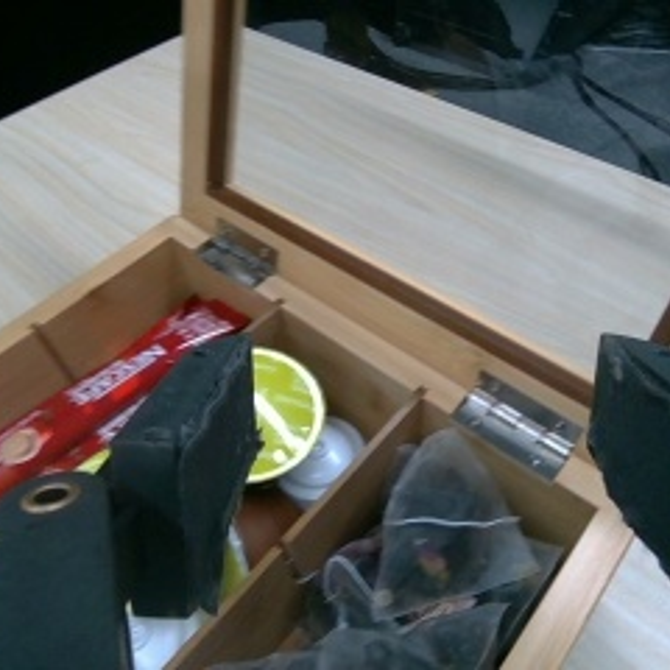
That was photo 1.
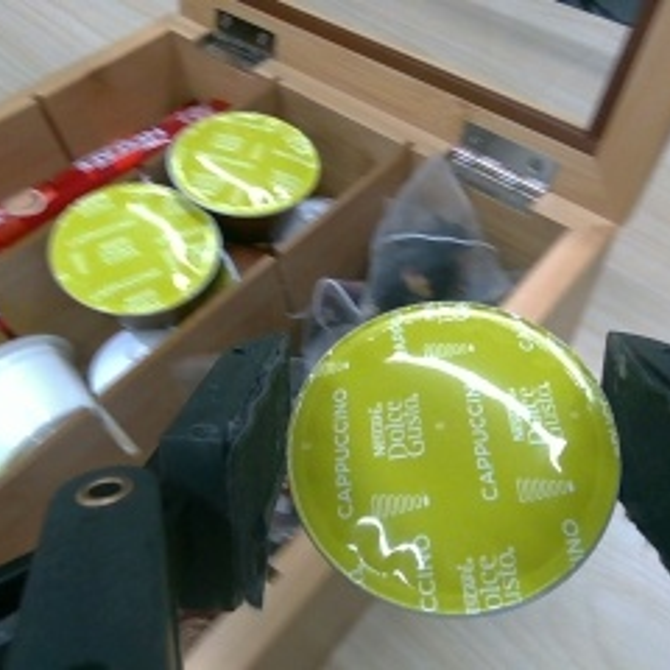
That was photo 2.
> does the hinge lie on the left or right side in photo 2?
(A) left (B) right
(B)
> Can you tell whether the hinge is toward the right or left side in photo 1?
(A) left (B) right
(B)
